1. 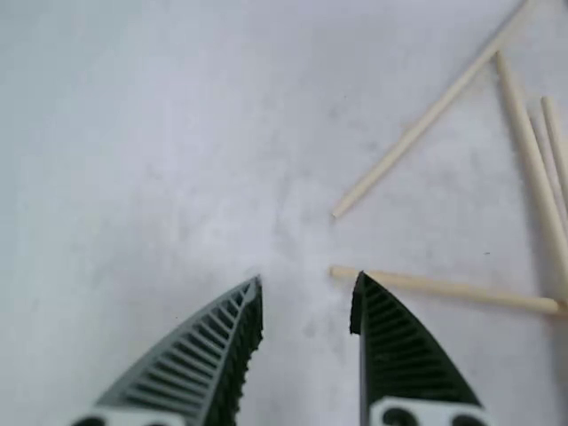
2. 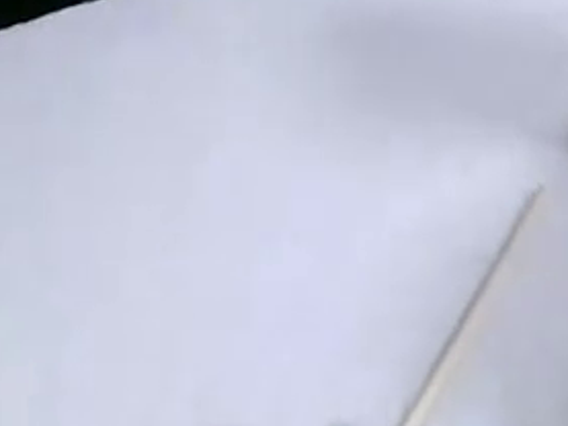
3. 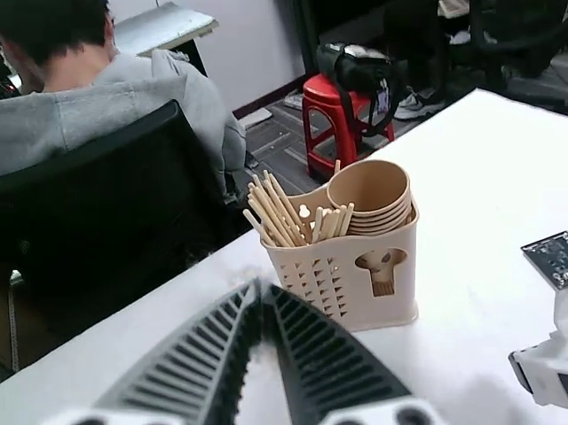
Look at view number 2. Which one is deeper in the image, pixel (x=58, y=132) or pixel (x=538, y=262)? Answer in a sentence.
Pixel (x=58, y=132) lies farther out.
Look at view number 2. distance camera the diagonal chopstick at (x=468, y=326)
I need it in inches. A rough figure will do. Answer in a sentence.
That's 12 in.
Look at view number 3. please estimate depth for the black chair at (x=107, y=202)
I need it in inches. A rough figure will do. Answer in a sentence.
Its depth is about 28 in.
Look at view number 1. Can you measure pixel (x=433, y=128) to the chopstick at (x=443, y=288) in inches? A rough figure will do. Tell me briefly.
About 3 in apart.
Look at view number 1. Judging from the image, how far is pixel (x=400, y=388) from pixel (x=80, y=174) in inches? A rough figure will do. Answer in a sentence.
They're about 7 in apart.
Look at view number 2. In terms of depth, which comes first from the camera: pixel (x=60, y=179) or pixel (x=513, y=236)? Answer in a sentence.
It looks like pixel (x=513, y=236) is nearer.
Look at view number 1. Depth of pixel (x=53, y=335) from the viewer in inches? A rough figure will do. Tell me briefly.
Approximately 7 in.
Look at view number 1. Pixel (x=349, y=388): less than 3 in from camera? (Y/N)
N.
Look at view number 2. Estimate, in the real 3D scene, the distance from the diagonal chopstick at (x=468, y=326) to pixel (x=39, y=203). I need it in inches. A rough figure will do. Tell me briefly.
Looks like 7 in.
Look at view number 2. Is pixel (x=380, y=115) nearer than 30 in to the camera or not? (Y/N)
Y.
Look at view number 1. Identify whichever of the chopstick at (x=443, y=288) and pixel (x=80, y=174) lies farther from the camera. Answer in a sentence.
Pixel (x=80, y=174) is farther.
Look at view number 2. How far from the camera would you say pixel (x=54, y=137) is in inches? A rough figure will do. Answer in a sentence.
Its depth is about 15 in.
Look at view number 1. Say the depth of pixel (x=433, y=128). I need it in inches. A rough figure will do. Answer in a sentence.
The depth is 7 in.
